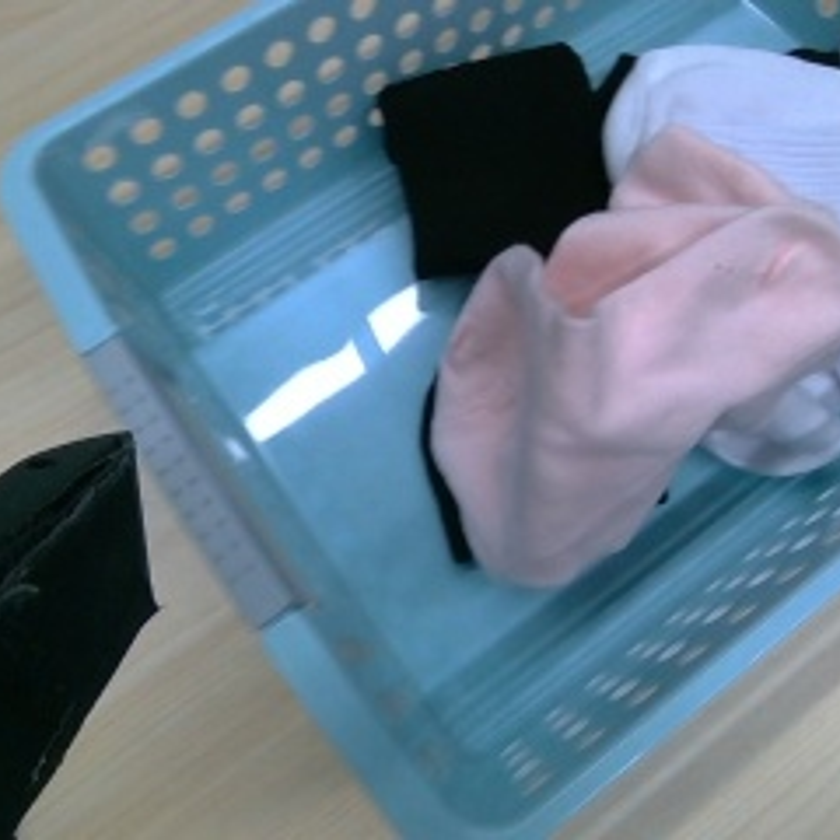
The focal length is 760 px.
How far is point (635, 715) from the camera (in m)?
0.163
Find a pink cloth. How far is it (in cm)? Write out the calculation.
Pixel: (698, 295)
Edges: (455, 494), (791, 197)
Apparent size = √((791 − 455)² + (494 − 197)²) = 448 px
True size ≈ 12.0 cm
Depth = focal length × true size / apparent size = 760 × 12.0 / 448 = 20.4 cm
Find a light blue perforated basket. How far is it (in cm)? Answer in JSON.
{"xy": [204, 208], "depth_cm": 25.4}
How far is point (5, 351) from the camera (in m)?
0.272
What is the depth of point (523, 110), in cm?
25.7
